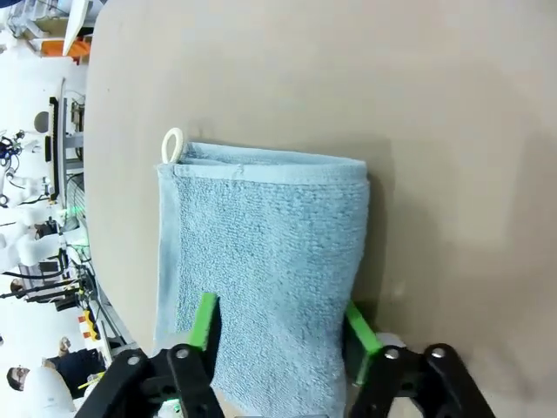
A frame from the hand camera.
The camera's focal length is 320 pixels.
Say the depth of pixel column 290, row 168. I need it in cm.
The depth is 14 cm.
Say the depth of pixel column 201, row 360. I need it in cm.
The depth is 10 cm.
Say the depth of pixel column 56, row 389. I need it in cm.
The depth is 46 cm.
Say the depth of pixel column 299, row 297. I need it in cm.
The depth is 13 cm.
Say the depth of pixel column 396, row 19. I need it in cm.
The depth is 11 cm.
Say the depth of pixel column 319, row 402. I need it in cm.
The depth is 14 cm.
